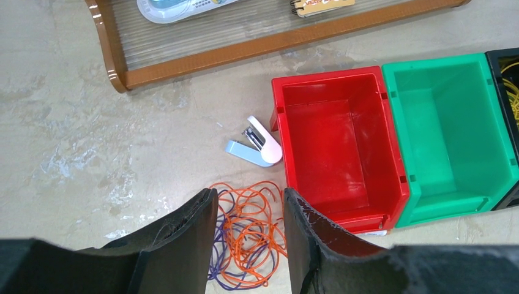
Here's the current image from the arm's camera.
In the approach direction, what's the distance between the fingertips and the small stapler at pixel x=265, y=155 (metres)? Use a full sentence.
Measured along the approach axis, the fingertips are short of the small stapler at pixel x=265, y=155 by 0.123 metres.
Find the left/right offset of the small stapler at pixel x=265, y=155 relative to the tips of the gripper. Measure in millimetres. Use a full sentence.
Relative to the jaws, the side-to-side position of the small stapler at pixel x=265, y=155 is 11 millimetres to the right.
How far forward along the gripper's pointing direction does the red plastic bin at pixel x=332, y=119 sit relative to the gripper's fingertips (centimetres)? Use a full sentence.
To be level with the red plastic bin at pixel x=332, y=119, the gripper must still advance 18.3 centimetres.
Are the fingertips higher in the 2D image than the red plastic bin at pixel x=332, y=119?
No.
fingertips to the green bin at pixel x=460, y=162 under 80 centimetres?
Yes
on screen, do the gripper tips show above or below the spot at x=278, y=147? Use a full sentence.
The gripper tips appear below the spot at x=278, y=147 in the photo.
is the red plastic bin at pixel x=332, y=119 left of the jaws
No
